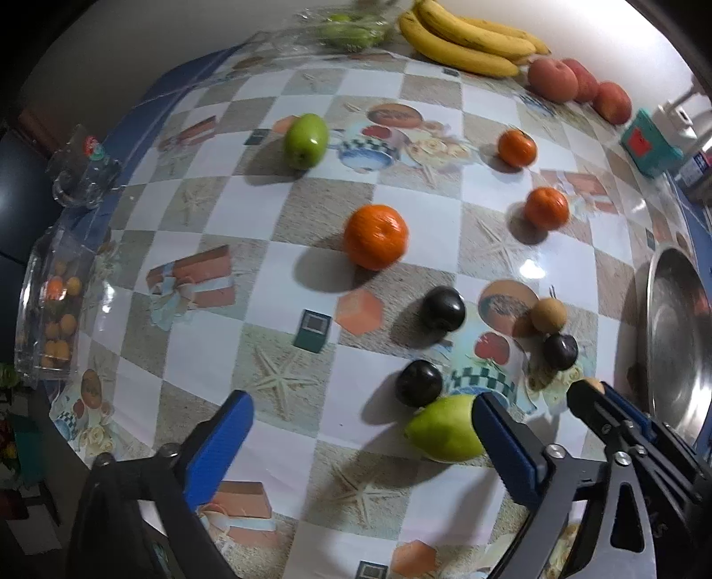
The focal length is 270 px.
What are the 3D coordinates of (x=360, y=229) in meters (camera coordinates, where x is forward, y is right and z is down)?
(0.148, 0.000, -0.047)

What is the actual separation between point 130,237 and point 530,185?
39.2 centimetres

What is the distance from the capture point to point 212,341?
0.174 meters

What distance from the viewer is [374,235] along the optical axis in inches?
5.81

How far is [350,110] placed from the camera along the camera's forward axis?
21.4cm

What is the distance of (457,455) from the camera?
12.3 cm

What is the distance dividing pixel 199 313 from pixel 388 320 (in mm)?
138

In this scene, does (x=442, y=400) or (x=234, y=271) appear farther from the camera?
(x=234, y=271)

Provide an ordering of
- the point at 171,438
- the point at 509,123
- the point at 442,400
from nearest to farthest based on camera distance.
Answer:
the point at 442,400 < the point at 171,438 < the point at 509,123

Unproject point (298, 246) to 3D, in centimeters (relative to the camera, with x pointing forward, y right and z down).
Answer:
(18.5, -4.3, -4.7)

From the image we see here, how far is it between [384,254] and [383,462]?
4.95 inches

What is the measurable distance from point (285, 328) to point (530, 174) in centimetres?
24.4

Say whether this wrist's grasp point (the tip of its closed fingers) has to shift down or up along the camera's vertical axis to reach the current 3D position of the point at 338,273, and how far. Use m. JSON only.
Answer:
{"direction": "up", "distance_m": 0.061}

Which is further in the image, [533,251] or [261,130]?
[261,130]

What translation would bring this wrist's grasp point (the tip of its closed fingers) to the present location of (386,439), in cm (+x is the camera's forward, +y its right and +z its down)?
(2.4, 1.6, 4.3)

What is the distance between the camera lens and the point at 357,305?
6.82 inches

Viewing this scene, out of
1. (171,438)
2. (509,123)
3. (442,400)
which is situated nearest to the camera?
(442,400)

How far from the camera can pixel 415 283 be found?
0.573 feet

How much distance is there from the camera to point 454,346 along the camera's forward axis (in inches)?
6.46

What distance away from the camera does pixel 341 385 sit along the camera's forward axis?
0.163 m

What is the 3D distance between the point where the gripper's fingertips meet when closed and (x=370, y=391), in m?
0.034

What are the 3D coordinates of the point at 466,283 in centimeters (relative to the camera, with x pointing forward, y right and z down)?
(17.3, 7.1, -2.0)

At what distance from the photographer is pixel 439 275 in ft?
0.574

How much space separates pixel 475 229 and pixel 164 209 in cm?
28.4

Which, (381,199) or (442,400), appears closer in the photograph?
(442,400)

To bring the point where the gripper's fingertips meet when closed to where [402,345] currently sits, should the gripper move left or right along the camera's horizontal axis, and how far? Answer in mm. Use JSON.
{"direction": "right", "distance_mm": 26}

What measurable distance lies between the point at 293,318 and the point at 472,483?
0.163m
